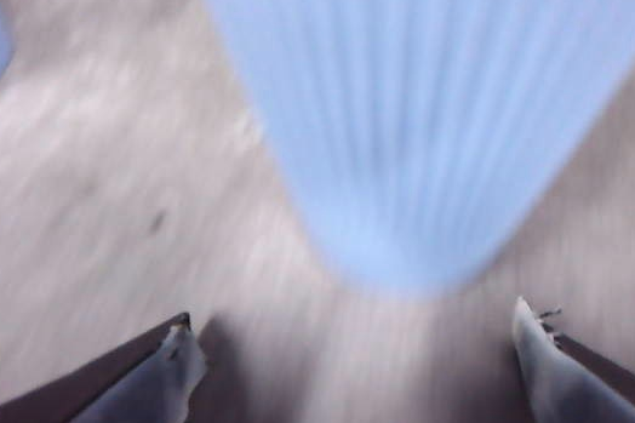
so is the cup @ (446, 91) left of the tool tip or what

no

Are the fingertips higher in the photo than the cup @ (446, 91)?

no

